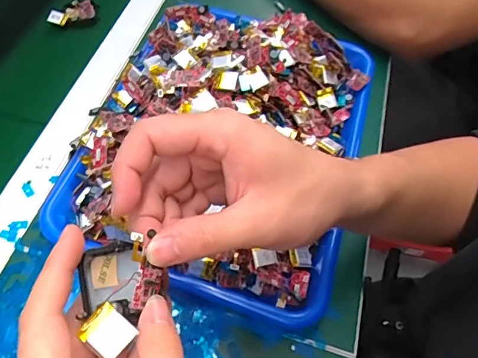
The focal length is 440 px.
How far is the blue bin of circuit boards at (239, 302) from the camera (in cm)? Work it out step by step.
Edge pixels: (43, 203), (328, 309)
Physical span ≈ 28.9 cm
Apparent span = √((328 − 43)² + (309 − 203)²) = 304 px
Depth = focal length × physical span ÷ apparent span = 440 × 28.9 ÷ 304 = 41.8 cm
